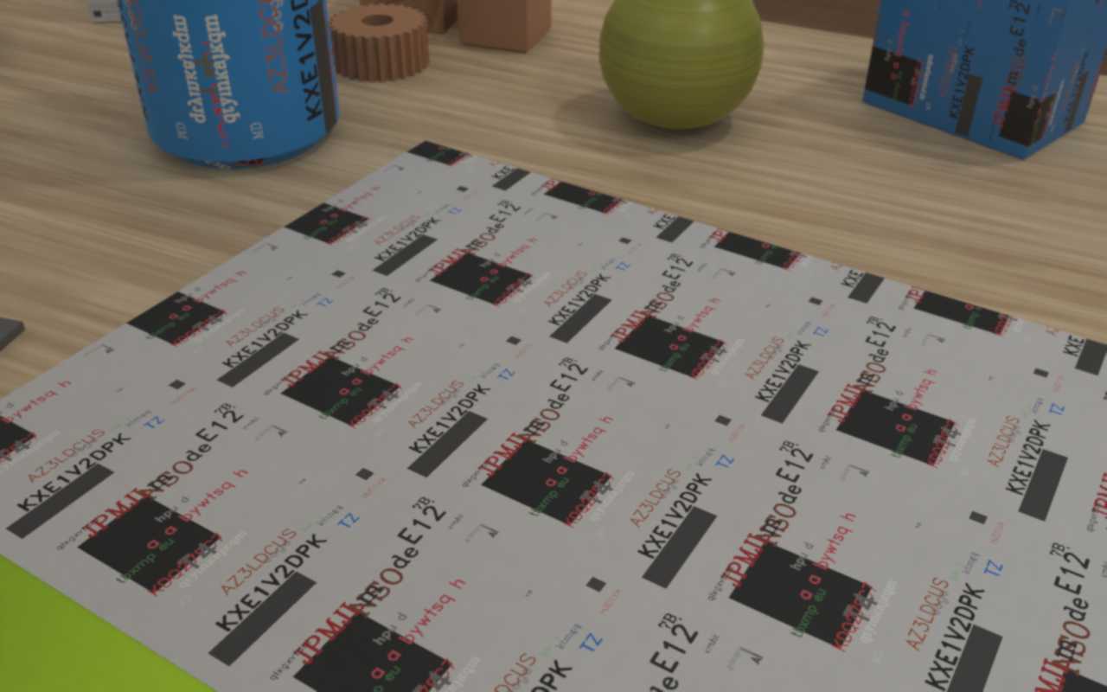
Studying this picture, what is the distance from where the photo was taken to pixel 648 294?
31.7 cm

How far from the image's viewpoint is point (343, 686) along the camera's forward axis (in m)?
0.208

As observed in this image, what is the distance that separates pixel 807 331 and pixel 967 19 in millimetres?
155

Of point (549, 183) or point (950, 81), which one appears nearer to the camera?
point (549, 183)

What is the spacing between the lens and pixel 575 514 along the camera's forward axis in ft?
0.805

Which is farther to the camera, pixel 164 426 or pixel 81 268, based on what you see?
pixel 81 268

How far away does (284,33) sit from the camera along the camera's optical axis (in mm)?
356

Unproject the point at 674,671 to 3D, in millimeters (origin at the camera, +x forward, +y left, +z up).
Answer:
(211, -23, -63)

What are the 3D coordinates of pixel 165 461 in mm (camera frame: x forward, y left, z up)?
(259, 92, -27)

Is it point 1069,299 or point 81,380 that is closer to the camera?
point 81,380

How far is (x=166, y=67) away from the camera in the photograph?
35.5cm

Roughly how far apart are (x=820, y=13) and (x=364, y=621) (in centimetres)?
276.4

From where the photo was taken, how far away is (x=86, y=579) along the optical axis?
229mm

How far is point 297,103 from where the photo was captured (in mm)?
372

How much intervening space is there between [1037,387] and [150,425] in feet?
0.742

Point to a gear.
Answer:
[379, 42]

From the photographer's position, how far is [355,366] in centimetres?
28.9

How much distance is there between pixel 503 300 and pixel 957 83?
0.197m
